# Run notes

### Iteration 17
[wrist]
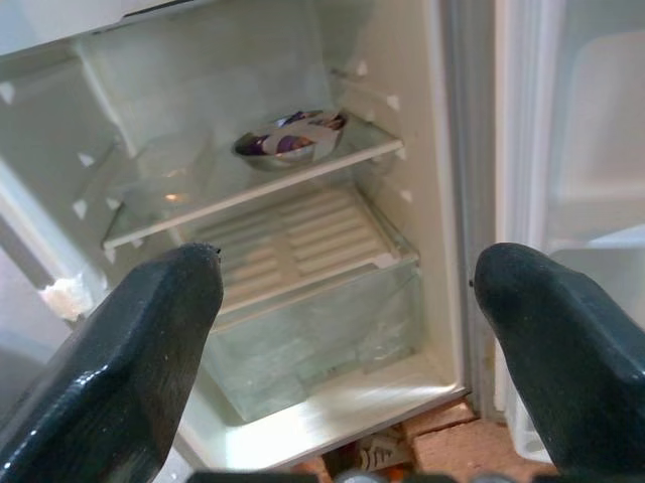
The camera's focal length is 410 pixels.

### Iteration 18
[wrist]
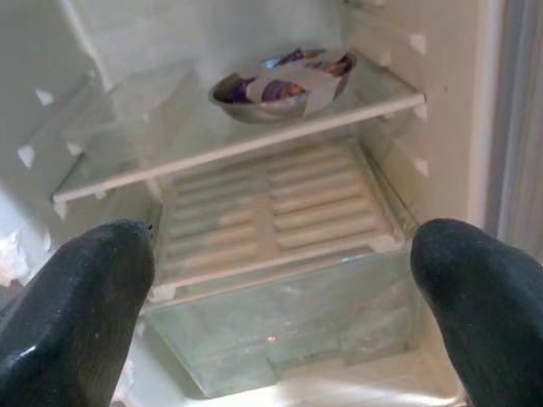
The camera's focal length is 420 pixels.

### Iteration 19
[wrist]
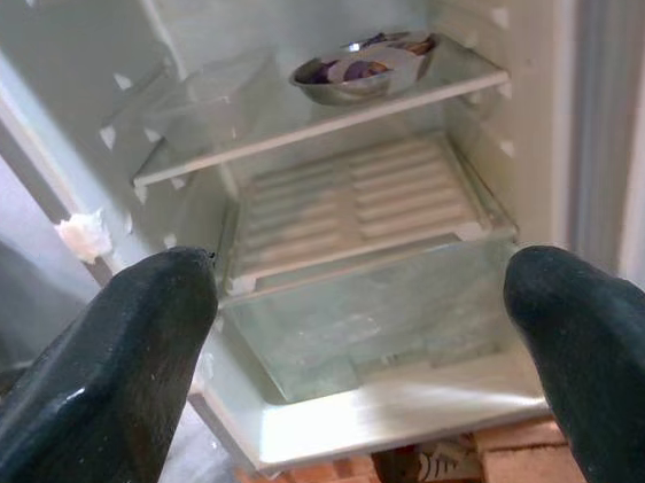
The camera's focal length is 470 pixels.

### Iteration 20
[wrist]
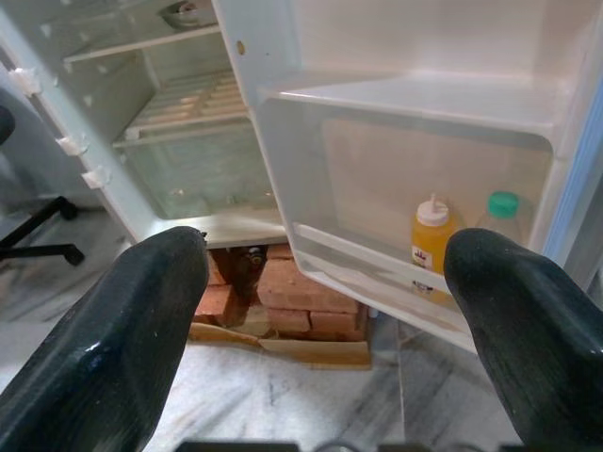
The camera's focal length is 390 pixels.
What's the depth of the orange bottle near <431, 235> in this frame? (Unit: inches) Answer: 18.7 inches
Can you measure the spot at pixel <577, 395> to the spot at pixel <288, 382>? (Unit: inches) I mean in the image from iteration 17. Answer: 25.7 inches
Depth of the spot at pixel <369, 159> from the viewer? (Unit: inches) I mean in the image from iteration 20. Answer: 18.8 inches
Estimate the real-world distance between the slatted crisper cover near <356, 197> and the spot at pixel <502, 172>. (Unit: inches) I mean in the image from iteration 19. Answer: 7.4 inches
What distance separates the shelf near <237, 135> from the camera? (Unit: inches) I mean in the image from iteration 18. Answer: 16.5 inches
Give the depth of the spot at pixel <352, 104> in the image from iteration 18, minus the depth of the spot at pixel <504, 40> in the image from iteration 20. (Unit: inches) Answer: 3.6 inches
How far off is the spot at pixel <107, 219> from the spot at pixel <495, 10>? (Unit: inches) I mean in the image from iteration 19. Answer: 15.3 inches
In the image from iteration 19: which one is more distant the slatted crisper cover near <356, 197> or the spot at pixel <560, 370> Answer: the slatted crisper cover near <356, 197>
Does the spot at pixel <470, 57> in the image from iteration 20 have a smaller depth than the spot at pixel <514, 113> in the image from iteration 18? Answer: no
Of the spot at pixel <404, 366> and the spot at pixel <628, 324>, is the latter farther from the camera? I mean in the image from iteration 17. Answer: no
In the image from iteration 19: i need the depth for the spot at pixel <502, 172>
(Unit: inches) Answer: 20.1 inches
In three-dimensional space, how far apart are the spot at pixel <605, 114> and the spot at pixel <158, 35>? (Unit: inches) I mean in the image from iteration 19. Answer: 21.3 inches
